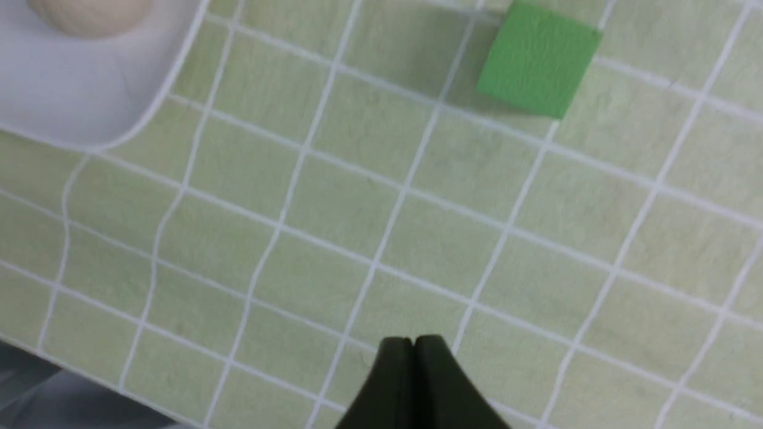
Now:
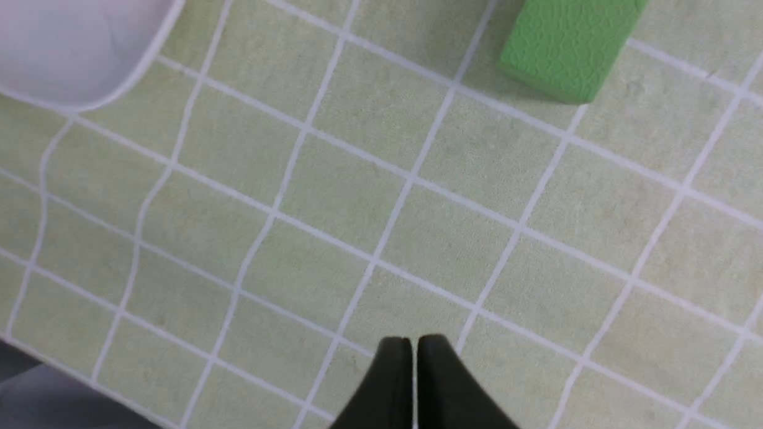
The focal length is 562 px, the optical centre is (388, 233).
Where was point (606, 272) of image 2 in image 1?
[588, 265]
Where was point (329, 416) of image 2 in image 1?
[341, 407]
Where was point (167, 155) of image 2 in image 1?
[179, 180]
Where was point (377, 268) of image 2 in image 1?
[378, 271]
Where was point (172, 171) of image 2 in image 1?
[184, 194]
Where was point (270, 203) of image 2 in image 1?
[276, 218]
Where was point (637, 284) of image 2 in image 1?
[620, 273]
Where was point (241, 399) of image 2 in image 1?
[261, 398]
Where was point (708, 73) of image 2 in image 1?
[669, 82]
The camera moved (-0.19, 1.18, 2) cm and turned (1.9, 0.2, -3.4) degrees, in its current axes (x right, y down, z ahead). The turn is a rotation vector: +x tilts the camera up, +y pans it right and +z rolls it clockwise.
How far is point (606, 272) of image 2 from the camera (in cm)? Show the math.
Same point in image 1: (588, 265)
Lens distortion: small
Corrected for the turn = (588, 265) rotated by (-1.9, -0.2, 3.4) degrees = (584, 295)
Disparity in y = 295 - 272 = 23 px
Pixels from centre = 295 - 233 = 62 px
Depth = (focal length * move down - pixels from centre * move ahead) / disparity = (562 * 1.18 - 62 * 2) / 23 = (663.16 - 124) / 23 = 539.16 / 23 = 23.4 cm
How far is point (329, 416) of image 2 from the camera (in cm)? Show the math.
Same point in image 1: (341, 407)
Lens distortion: small
Corrected for the turn = (341, 407) rotated by (-1.9, -0.2, 3.4) degrees = (328, 424)
Disparity in y = 424 - 416 = 8 px, too small to triangulate
Depth by eye ~ 25.8 cm
